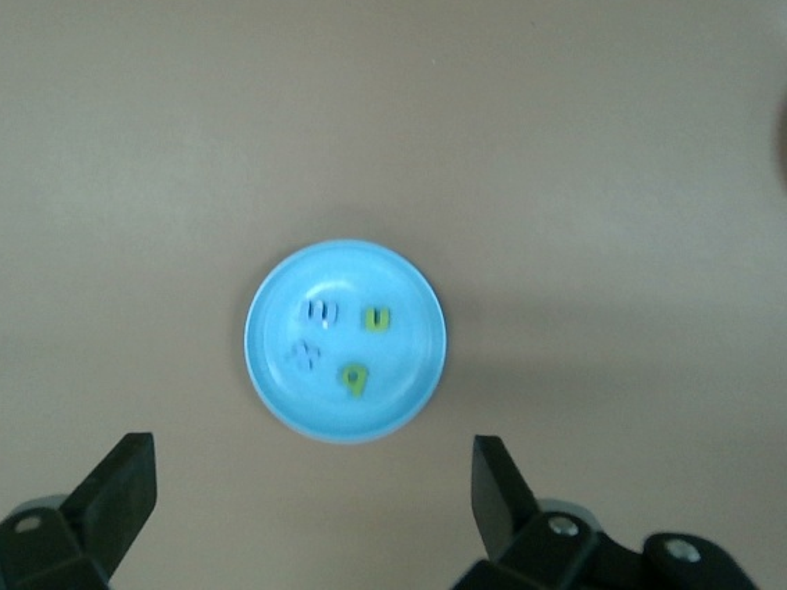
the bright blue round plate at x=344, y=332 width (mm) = 200
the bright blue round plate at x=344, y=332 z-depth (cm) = 55.3
